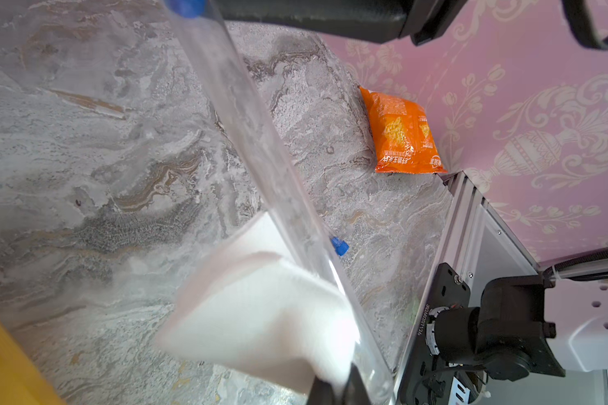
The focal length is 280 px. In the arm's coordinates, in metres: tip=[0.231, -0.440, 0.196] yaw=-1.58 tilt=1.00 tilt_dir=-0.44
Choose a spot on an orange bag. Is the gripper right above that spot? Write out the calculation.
Orange bag: pixel (405, 132)
Spot straight below the gripper: (220, 359)
Error right in the image ≈ 0.200 m
Error up in the image ≈ 0.277 m
Image right, in the arm's axes = (cos(yaw), sin(yaw)) = (cos(-1.58), sin(-1.58)) = (-0.009, -1.000)
Image up, in the arm's axes = (-sin(yaw), cos(yaw)) = (1.000, -0.009)
Move = error right × image right + error up × image up = 0.200 × (-0.009, -1.000) + 0.277 × (1.000, -0.009) = (0.275, -0.202) m
New position = tip + move = (0.231, -0.440) + (0.275, -0.202) = (0.506, -0.642) m
Length of the move = √(0.275² + (-0.202)²) = 0.341 m
Lined up (within 0.02 m)? 0.341 ≥ 0.02, so no
